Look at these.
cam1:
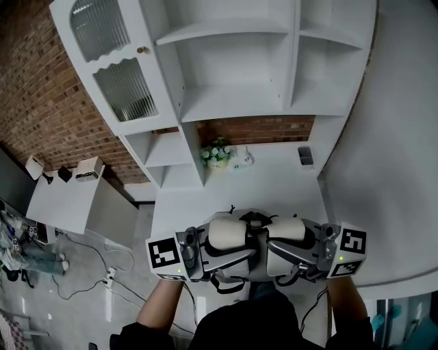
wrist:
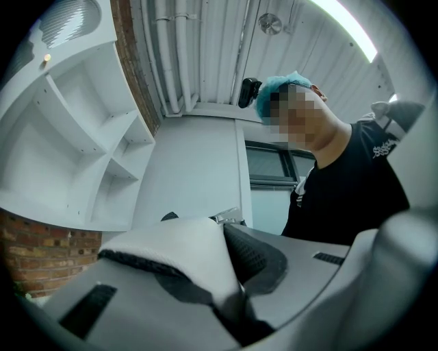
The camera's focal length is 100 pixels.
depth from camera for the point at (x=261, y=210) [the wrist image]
4.0 ft
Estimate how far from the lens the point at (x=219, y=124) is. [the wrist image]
4.5 ft
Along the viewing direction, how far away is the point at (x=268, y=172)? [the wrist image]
5.2 ft
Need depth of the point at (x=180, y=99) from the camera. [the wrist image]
3.8 ft
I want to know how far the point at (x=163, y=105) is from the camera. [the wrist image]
3.3 ft
